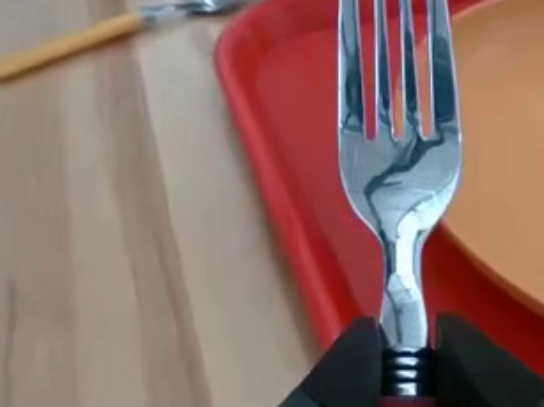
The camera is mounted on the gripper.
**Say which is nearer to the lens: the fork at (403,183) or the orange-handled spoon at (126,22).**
The fork

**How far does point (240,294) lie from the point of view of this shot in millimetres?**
238 millimetres

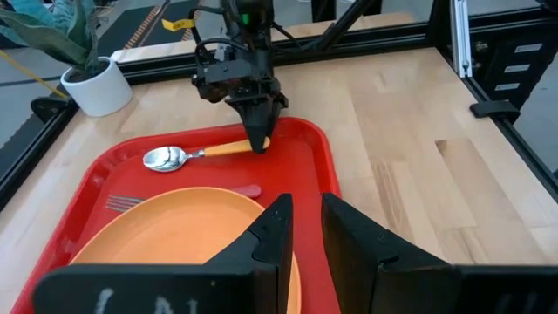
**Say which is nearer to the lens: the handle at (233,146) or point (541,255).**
Point (541,255)

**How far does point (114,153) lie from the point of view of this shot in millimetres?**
431 millimetres

